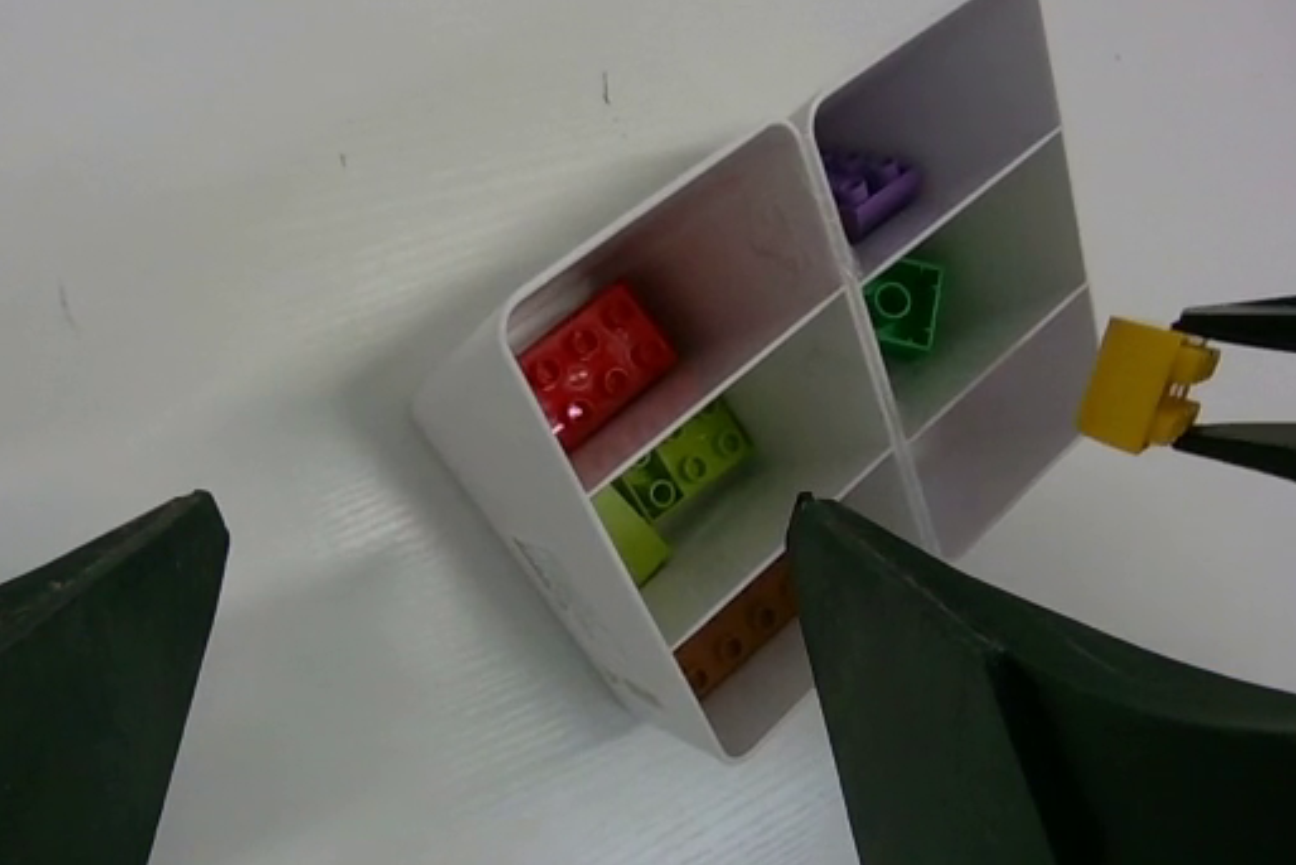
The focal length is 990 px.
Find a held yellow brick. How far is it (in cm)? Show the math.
Location: (1145, 387)
Edge pixels: (1124, 450), (1168, 329)
Size in pixels = √((1168 - 1124)² + (450 - 329)²) = 129 px
True size ≈ 3.4 cm
Depth = focal length · true size / size in pixels = 990 · 3.4 / 129 = 26.1 cm
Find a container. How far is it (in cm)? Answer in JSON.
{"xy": [563, 523], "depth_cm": 25.9}
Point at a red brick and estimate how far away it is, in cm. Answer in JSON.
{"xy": [601, 359], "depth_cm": 31.6}
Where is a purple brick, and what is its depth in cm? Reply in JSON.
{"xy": [871, 185], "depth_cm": 34.5}
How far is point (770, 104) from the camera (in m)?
0.400
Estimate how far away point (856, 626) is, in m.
0.120
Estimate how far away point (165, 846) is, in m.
0.296
